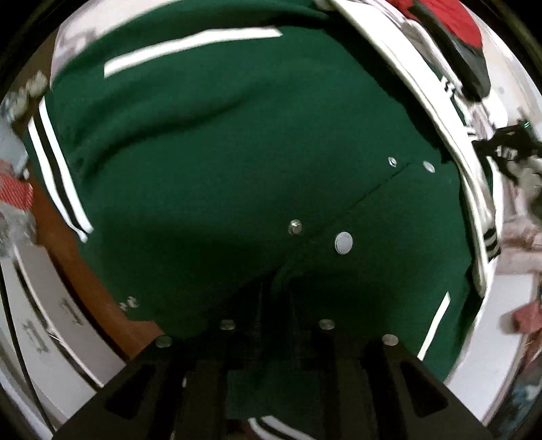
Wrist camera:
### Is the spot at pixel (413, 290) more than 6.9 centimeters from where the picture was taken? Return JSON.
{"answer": true}

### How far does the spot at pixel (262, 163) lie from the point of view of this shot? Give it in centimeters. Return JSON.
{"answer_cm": 12.4}

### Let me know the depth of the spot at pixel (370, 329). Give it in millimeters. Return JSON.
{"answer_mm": 107}

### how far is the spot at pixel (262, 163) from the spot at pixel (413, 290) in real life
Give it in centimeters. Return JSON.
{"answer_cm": 13.2}

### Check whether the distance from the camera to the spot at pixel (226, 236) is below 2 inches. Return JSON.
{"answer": false}

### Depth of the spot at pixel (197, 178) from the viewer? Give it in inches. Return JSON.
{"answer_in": 4.6}

